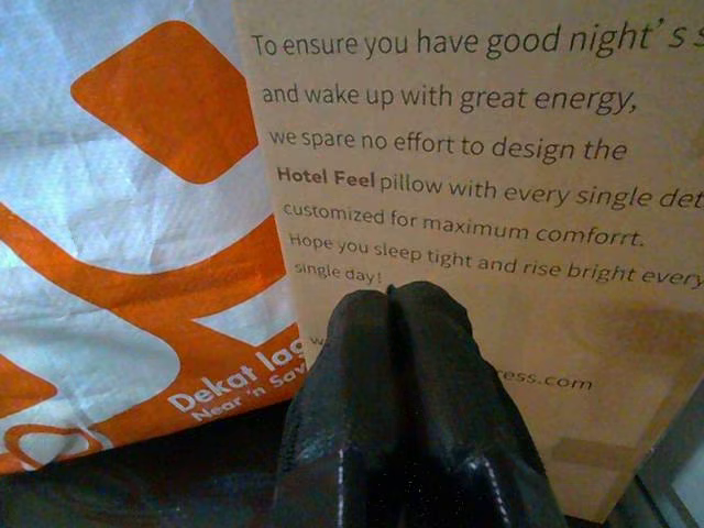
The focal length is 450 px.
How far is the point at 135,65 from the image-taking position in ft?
0.555

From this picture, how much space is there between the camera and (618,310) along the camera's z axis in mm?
156

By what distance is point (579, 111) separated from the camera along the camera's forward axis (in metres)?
0.121

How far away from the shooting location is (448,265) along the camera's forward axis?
0.541 feet

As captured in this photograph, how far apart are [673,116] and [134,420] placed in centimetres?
30.0

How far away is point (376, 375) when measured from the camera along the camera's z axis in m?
0.065

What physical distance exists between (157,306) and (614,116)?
21.0 cm

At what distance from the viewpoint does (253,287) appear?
0.233 m

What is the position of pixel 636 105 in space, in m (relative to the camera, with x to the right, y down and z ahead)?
(0.075, -0.040, 0.117)

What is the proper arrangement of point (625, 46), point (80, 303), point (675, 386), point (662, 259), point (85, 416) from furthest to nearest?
point (85, 416) → point (80, 303) → point (675, 386) → point (662, 259) → point (625, 46)

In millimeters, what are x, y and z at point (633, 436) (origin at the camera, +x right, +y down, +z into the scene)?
(123, 78, 194)

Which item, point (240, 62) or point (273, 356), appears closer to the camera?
point (240, 62)

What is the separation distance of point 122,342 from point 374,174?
171 millimetres

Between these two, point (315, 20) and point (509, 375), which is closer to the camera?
point (315, 20)

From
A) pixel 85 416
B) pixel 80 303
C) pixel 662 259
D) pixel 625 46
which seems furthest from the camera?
pixel 85 416

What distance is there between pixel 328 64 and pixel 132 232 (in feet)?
0.410

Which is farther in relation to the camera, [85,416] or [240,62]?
[85,416]

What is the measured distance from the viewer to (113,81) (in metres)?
0.170

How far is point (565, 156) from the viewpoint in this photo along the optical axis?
129 millimetres

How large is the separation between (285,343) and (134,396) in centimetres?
9.4

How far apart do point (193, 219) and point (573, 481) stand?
0.229 meters

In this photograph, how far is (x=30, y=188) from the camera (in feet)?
0.620

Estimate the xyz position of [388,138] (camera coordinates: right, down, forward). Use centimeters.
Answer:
(1.2, -3.8, 14.2)
